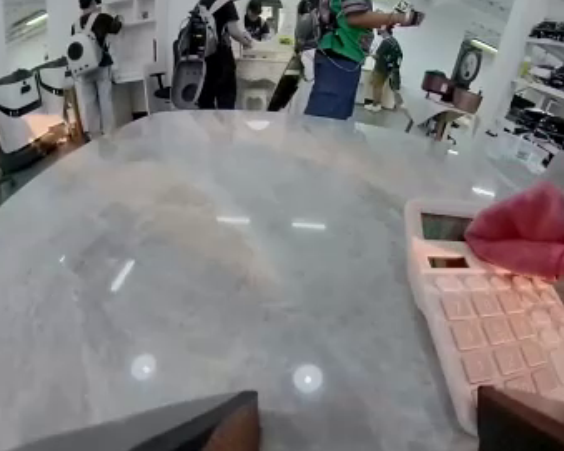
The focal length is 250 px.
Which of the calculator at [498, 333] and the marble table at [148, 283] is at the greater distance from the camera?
The marble table.

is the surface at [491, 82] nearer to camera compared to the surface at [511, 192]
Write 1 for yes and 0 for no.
0

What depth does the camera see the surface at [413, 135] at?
About 52 centimeters.

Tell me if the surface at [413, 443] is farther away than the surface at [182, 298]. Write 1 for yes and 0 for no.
0

